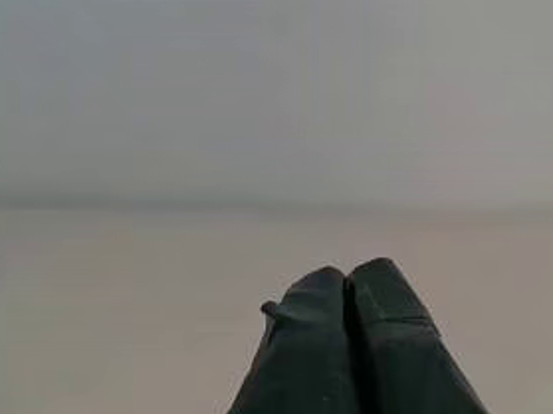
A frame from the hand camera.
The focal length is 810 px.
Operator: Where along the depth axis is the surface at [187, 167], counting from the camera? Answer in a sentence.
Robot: From the viewpoint of this photo, the surface at [187, 167] is 874 millimeters away.
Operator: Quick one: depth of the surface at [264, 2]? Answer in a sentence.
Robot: The estimated depth of the surface at [264, 2] from the camera is 794 millimeters.
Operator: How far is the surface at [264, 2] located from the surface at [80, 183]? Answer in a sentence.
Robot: A straight line from the surface at [264, 2] to the surface at [80, 183] would be 289 millimeters long.
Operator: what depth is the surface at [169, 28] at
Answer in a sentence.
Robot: Seen from the camera, the surface at [169, 28] lies at a depth of 811 millimeters.
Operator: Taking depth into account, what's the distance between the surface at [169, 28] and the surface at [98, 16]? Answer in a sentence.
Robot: The distance separating the surface at [169, 28] and the surface at [98, 16] is roughly 74 millimeters.
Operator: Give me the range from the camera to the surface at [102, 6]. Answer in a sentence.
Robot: The surface at [102, 6] sits 808 millimeters from the camera.
